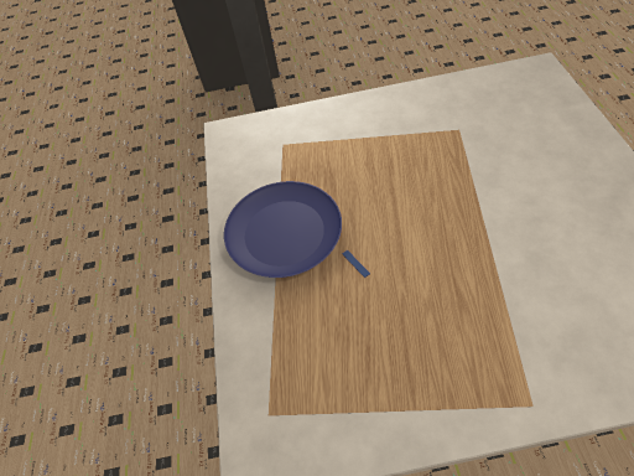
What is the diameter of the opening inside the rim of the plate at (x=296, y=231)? Approx. 23.4 centimeters
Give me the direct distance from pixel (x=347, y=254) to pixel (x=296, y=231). Approx. 11.9 centimeters
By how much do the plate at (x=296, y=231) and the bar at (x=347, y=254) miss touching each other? Approx. 2.3 centimeters
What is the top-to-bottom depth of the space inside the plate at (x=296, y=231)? Approx. 2.1 centimeters
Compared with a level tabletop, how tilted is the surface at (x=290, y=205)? Approx. 3 degrees
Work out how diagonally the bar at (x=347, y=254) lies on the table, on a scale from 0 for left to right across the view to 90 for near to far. Approx. 54 degrees
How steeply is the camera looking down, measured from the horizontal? Approx. 54 degrees
